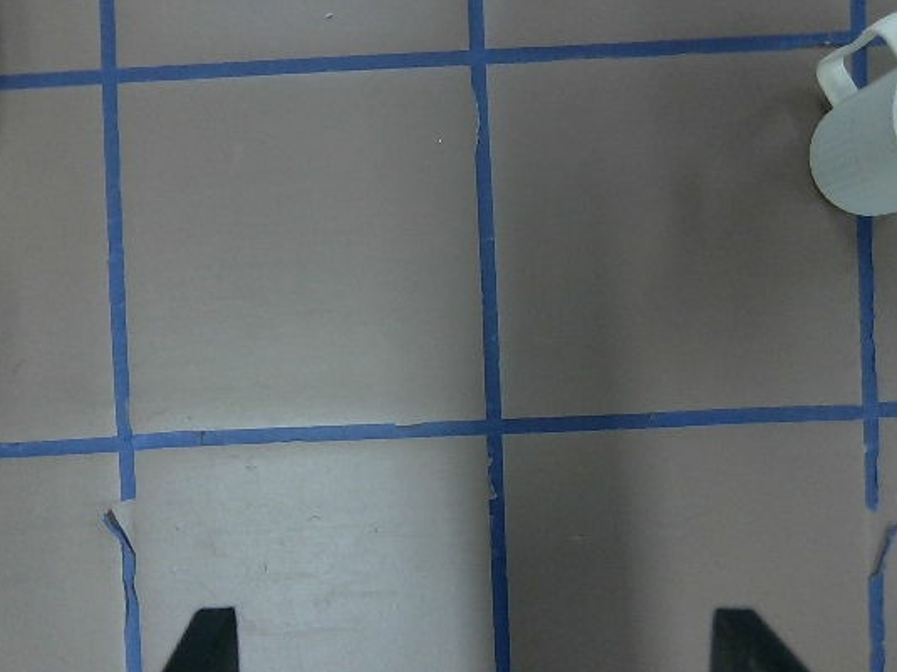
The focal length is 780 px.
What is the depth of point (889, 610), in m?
0.49
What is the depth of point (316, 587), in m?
0.50
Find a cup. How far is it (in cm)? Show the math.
Position in the image: (876, 144)
Edges: (875, 24), (875, 215)
Apparent span = 215 - 24 = 191 px
Physical span ≈ 11.0 cm
Distance = focal length * physical span / apparent span = 780 * 11.0 / 191 = 44.9 cm
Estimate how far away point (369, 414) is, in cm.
50.0
